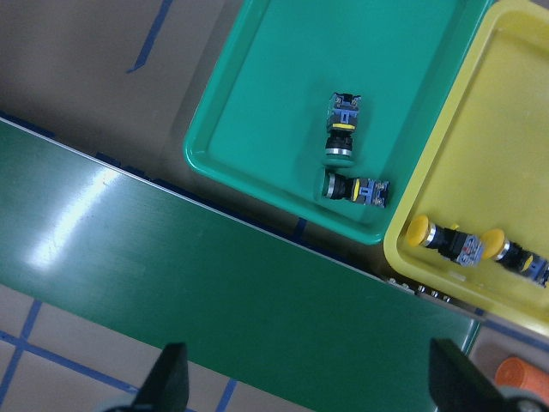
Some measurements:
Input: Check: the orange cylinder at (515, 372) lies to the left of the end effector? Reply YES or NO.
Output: NO
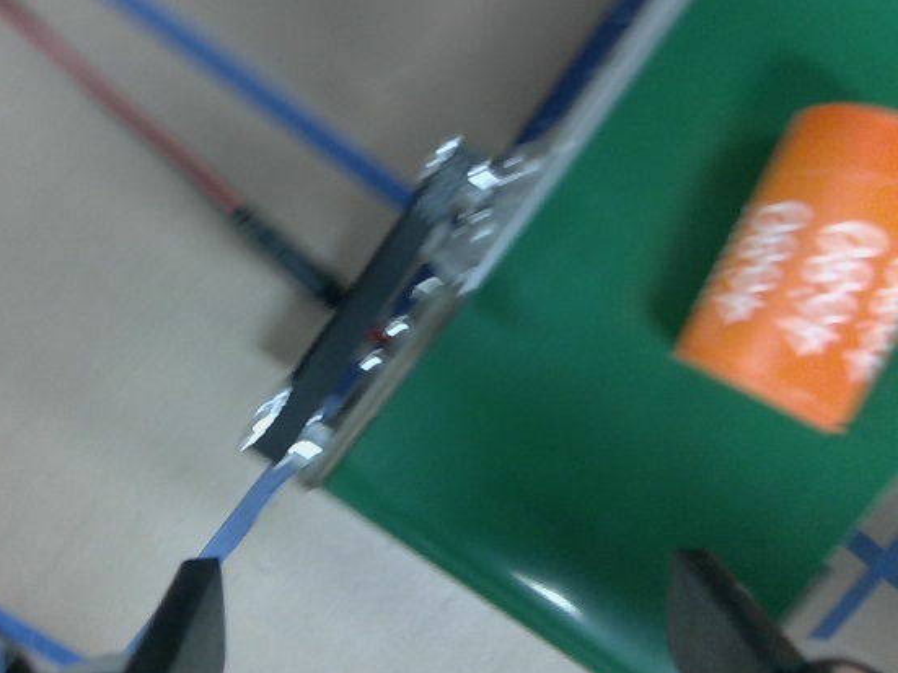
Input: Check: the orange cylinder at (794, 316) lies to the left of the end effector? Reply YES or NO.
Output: NO
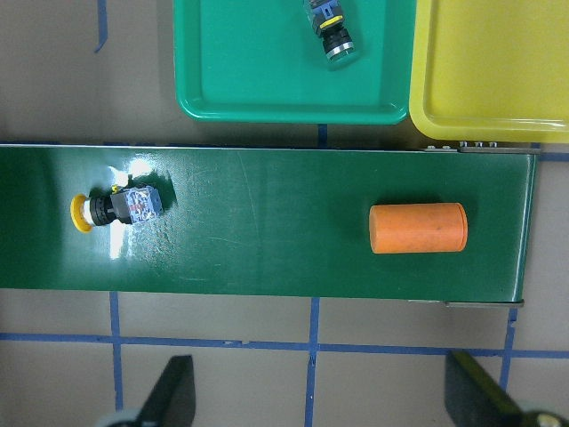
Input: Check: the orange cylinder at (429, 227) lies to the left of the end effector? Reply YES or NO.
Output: NO
